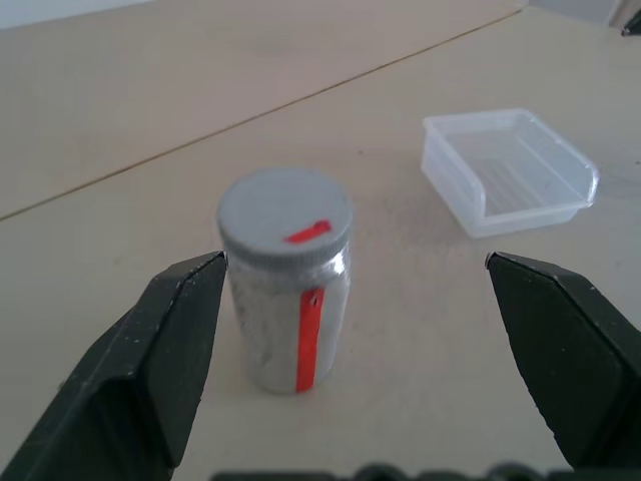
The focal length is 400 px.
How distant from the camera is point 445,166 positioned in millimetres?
289

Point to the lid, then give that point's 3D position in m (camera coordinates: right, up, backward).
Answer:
(285,216), at (-0.012, 0.008, -0.135)

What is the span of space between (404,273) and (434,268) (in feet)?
0.068

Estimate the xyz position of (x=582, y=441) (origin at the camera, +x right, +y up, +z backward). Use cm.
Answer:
(4.5, -3.5, -6.8)

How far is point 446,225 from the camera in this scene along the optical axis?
0.284m

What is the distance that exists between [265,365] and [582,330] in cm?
13.5

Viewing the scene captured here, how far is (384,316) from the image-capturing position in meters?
0.229

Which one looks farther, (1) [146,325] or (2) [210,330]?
(2) [210,330]

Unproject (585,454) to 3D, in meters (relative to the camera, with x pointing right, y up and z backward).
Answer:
(0.046, -0.037, -0.068)

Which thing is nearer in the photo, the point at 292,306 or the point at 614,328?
the point at 614,328

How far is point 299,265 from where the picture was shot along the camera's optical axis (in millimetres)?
132

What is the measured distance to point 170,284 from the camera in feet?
0.246

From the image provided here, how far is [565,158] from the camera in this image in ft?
0.972

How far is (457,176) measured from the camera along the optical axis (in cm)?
27.7

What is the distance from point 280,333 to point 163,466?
0.087m

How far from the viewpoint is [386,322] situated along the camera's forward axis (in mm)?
227

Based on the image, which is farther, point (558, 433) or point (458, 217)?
point (458, 217)

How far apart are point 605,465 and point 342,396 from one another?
0.141 m
